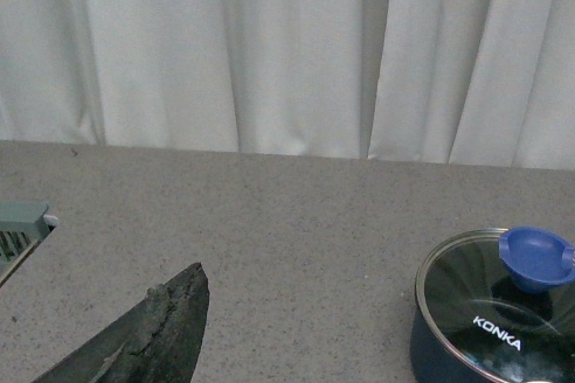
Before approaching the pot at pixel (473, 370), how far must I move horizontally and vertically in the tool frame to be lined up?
7 centimetres right and 19 centimetres down

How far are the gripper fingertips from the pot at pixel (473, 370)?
Roughly 24 centimetres

